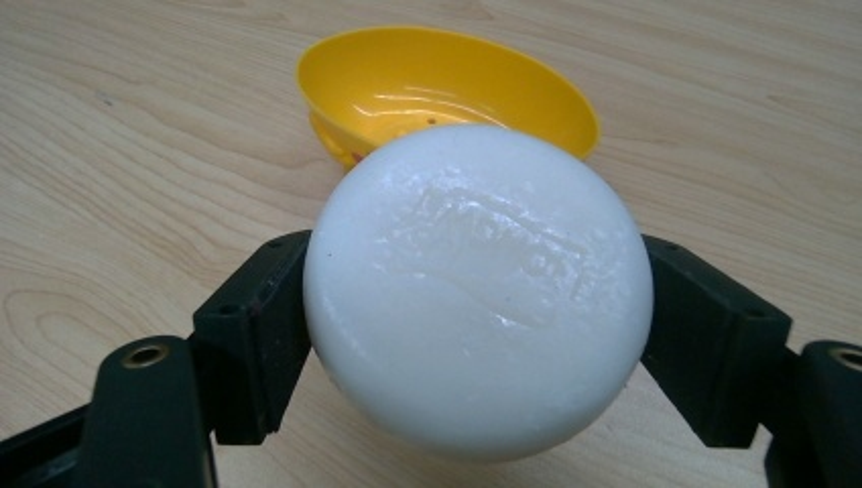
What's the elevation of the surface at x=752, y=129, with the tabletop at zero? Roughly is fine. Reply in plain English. It's 0.00 m up.
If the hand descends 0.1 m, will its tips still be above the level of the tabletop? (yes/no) no
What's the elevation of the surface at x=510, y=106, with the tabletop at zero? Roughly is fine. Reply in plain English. Its height is 0.04 m.
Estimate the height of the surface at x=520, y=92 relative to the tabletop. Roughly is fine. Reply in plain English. Its height is 0.04 m.
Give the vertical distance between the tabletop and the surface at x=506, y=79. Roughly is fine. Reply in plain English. Its height is 0.05 m.
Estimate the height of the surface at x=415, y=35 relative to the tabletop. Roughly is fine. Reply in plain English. Its height is 0.05 m.
